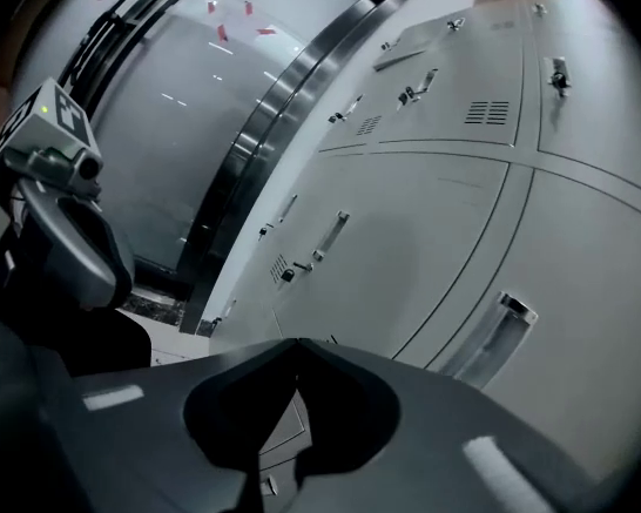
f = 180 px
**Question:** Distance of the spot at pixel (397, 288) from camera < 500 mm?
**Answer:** yep

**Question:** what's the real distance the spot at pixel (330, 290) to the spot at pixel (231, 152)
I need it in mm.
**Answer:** about 711 mm

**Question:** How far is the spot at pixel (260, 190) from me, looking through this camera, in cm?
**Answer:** about 58.1 cm

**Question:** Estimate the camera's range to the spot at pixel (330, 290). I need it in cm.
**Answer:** about 28.9 cm

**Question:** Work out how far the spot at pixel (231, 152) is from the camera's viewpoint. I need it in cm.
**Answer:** about 62.5 cm

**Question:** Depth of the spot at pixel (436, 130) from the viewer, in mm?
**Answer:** about 237 mm

